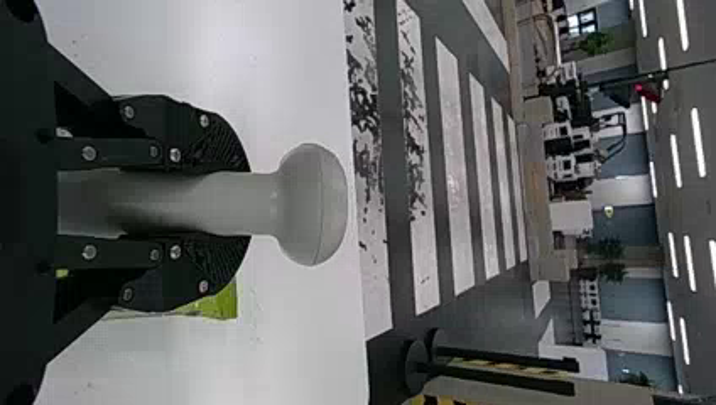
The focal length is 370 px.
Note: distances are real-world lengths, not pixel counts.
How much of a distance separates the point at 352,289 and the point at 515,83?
6.399 metres

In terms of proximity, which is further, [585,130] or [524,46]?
[585,130]

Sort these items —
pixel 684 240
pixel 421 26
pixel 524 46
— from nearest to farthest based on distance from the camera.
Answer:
pixel 421 26 → pixel 524 46 → pixel 684 240

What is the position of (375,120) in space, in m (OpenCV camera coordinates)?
(0.072, -0.483, 2.206)

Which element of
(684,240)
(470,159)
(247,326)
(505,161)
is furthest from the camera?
(684,240)

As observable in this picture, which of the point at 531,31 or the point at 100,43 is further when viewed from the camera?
the point at 531,31

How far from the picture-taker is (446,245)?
9.732ft

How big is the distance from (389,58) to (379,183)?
884mm

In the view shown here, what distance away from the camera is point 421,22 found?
297.3 cm

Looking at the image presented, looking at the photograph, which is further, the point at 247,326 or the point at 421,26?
the point at 421,26

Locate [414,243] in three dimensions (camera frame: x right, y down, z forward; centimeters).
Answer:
(34.2, 29.0, 247.9)

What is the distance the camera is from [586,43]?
12.852 m

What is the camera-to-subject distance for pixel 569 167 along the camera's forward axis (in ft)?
26.600

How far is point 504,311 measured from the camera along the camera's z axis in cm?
426.7

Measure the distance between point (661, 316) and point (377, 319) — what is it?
14107 millimetres

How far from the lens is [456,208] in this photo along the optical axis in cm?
325.7

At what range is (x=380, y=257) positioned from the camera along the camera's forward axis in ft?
6.883

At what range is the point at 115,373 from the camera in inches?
11.71

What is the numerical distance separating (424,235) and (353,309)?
2.106 metres

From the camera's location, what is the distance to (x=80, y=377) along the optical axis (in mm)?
278

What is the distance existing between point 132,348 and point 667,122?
1135.4 centimetres

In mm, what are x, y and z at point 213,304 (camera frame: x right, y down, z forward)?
(-135, 93, 328)

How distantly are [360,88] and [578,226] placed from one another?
24.166 feet
